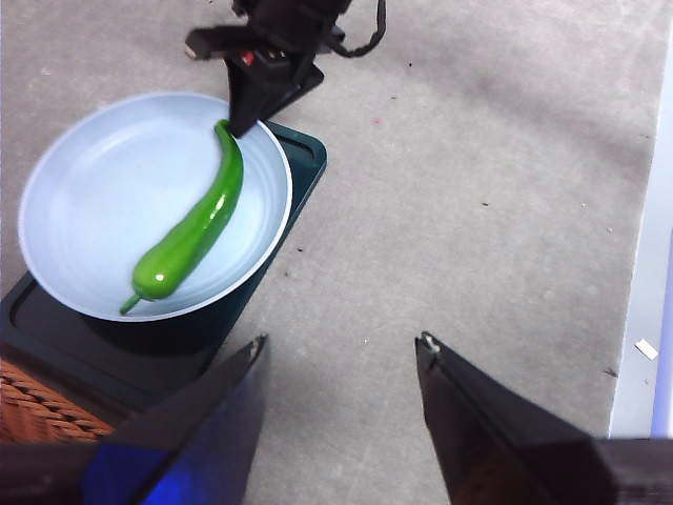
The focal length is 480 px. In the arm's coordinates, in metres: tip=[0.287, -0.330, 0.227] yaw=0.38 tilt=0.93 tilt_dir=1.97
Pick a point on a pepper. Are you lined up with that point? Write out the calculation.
Pepper: pixel (171, 260)
Going straight down, the gripper lands at: (356, 470)
Offset right in the picture ≈ -0.124 m
Offset up in the picture ≈ 0.125 m
Picture right, in the arm's axes = (cos(yaw), sin(yaw)) = (cos(0.38), sin(0.38)) = (0.929, 0.371)
Picture up, in the arm's axes = (-sin(yaw), cos(yaw)) = (-0.371, 0.929)
Move = offset right × picture right + offset up × picture up = -0.124 × (0.929, 0.371) + 0.125 × (-0.371, 0.929) = (-0.162, 0.070) m
New position = tip + move = (0.287, -0.330) + (-0.162, 0.070) = (0.125, -0.260) m
Distance to move = √((-0.162)² + 0.070²) = 0.176 m
Lined up (within 0.02 m)? 0.176 ≥ 0.02, so no
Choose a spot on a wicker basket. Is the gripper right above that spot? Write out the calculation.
Wicker basket: pixel (36, 415)
Going straight down, the gripper lands at: (356, 470)
Offset right in the picture ≈ -0.183 m
Offset up in the picture ≈ 0.021 m
Picture right, in the arm's axes = (cos(yaw), sin(yaw)) = (cos(0.38), sin(0.38)) = (0.929, 0.371)
Picture up, in the arm's axes = (-sin(yaw), cos(yaw)) = (-0.371, 0.929)
Move = offset right × picture right + offset up × picture up = -0.183 × (0.929, 0.371) + 0.021 × (-0.371, 0.929) = (-0.178, -0.048) m
New position = tip + move = (0.287, -0.330) + (-0.178, -0.048) = (0.109, -0.378) m
Distance to move = √((-0.178)² + (-0.048)²) = 0.184 m
Lined up (within 0.02 m)? 0.184 ≥ 0.02, so no
